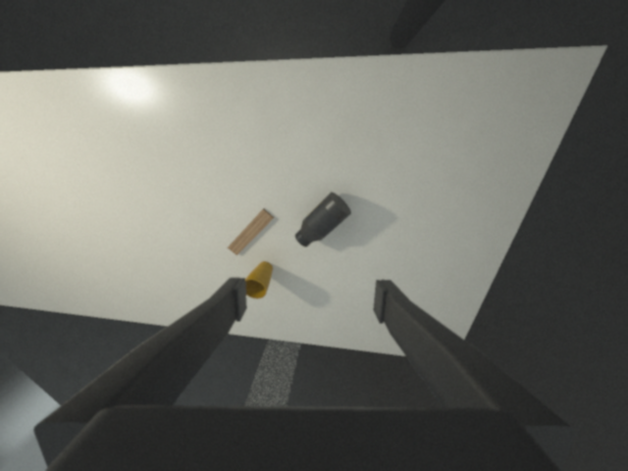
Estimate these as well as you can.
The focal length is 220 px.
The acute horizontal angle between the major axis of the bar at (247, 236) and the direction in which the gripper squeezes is 47°.
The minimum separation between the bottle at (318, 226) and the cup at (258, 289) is 9 cm.
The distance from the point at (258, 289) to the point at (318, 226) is 18 cm.
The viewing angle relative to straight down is 30°.
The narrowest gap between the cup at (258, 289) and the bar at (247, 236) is 4 cm.
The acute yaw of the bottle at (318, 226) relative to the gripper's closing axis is 50°.
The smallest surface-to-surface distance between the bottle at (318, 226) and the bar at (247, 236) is 5 cm.
